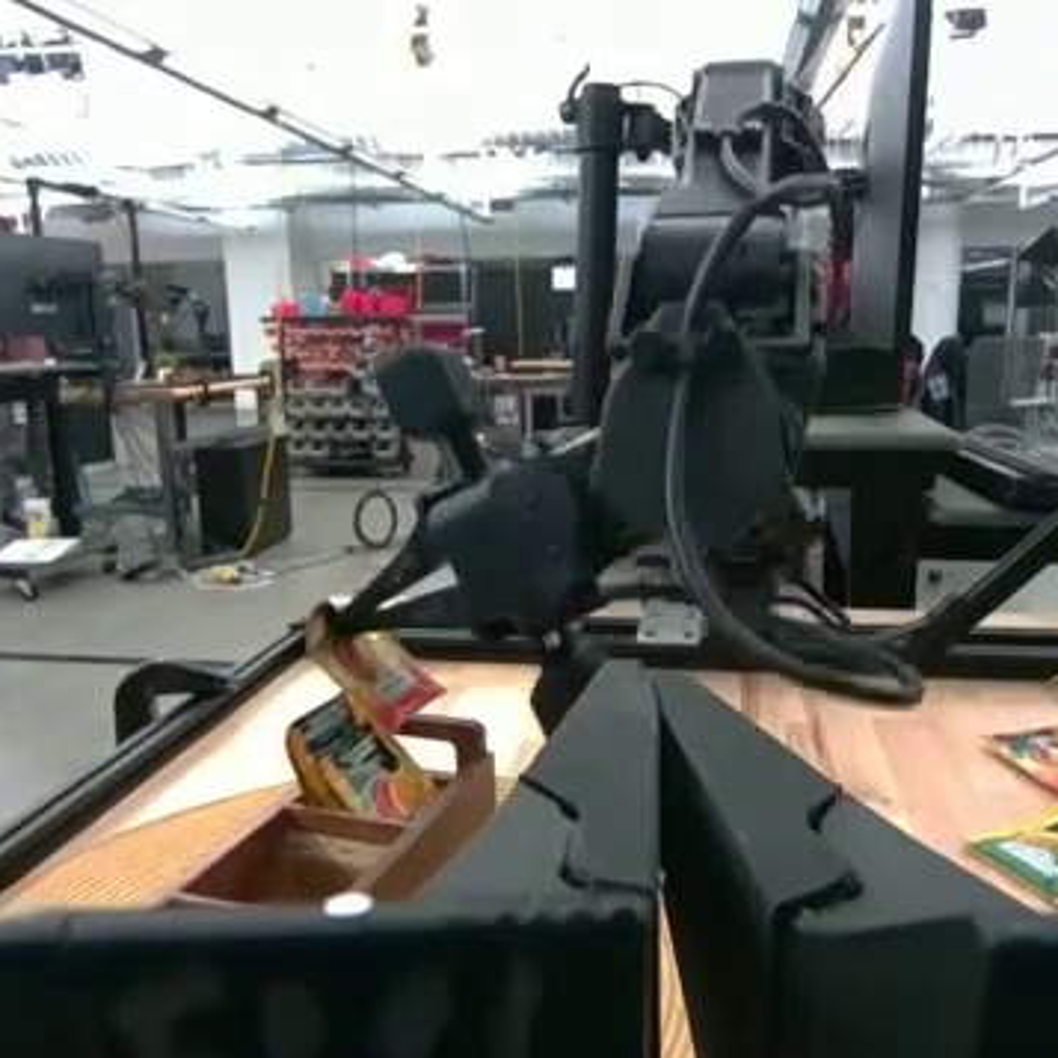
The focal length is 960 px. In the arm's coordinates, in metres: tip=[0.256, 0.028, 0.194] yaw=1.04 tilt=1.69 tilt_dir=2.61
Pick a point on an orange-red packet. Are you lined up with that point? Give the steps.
Orange-red packet: pixel (383, 683)
Spot straight below the gripper: below the image
Error right in the image ~ -0.105 m
Error up in the image ~ 0.335 m
Image right, in the arm's axes = (cos(yaw), sin(yaw)) = (cos(1.04), sin(1.04)) = (0.506, 0.862)
Image up, in the arm's axes = (-sin(yaw), cos(yaw)) = (-0.862, 0.506)
Move = error right * image right + error up * image up = -0.105 * (0.506, 0.862) + 0.335 * (-0.862, 0.506) = (-0.342, 0.079) m
New position = tip + move = (0.256, 0.028) + (-0.342, 0.079) = (-0.086, 0.107) m
Distance to move = sqrt((-0.342)**2 + 0.079**2) = 0.351 m
Lined up (within 0.02 m)? 0.351 >= 0.02, so no
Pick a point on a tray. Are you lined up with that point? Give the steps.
Tray: pixel (345, 846)
Spot straight below the gripper: below the image
Error right in the image ~ -0.125 m
Error up in the image ~ 0.315 m
Image right, in the arm's axes = (cos(yaw), sin(yaw)) = (cos(1.04), sin(1.04)) = (0.506, 0.862)
Image up, in the arm's axes = (-sin(yaw), cos(yaw)) = (-0.862, 0.506)
Move = error right * image right + error up * image up = -0.125 * (0.506, 0.862) + 0.315 * (-0.862, 0.506) = (-0.335, 0.052) m
New position = tip + move = (0.256, 0.028) + (-0.335, 0.052) = (-0.079, 0.080) m
Distance to move = sqrt((-0.335)**2 + 0.052**2) = 0.339 m
Lined up (within 0.02 m)? 0.339 >= 0.02, so no
